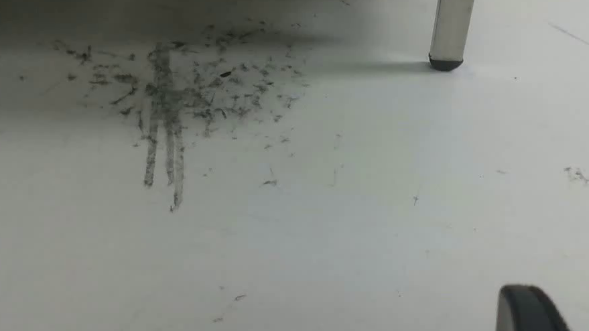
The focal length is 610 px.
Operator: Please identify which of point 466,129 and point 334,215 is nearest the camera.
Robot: Point 334,215 is nearer.
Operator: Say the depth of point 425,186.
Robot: Depth: 30.1 centimetres.
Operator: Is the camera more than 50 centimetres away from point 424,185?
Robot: no
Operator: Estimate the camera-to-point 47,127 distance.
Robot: Estimated at 33.6 centimetres.
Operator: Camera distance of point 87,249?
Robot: Close to 27.3 centimetres.
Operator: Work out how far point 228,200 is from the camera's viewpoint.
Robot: 29.5 centimetres.
